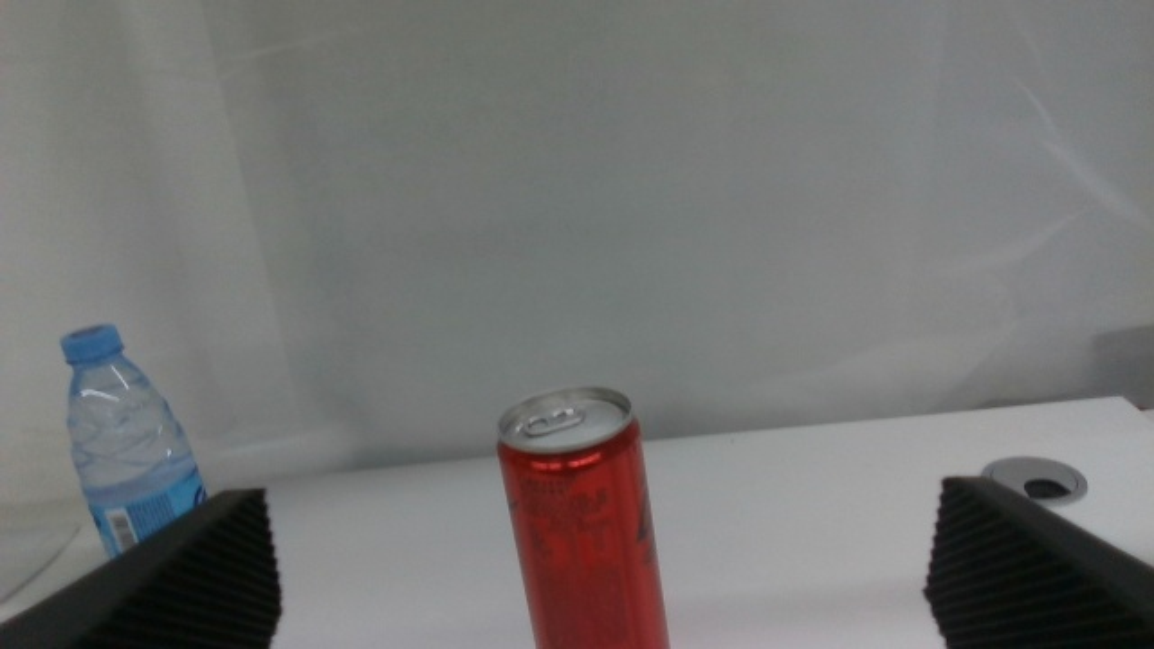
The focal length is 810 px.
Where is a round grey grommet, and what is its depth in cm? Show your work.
Position in the image: (1032, 476)
Edges: (1004, 460), (1080, 497)
Size in pixels = sqrt((1080 - 1004)**2 + (497 - 460)**2) = 85 px
Physical size ~ 4.7 cm
Distance = focal length * physical size / size in pixels = 810 * 4.7 / 85 = 44.8 cm
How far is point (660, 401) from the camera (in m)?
0.617
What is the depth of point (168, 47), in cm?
53.4
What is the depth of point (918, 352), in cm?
59.9
